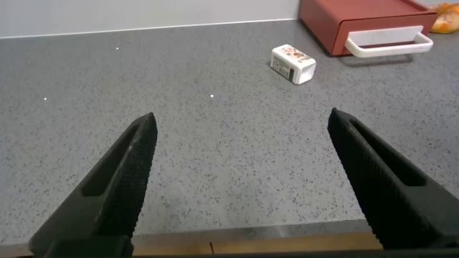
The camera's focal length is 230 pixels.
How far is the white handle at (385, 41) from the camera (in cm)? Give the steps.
Physical size ≈ 15.4 cm
Endpoints: (346, 45), (428, 38)
Size in the image = √((428 − 346)² + (45 − 38)²) = 82 px
Distance = focal length × physical size / size in the image = 230 × 15.4 / 82 = 43.2 cm
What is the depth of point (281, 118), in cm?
37.0
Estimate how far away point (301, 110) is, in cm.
38.1
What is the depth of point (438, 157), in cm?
30.7
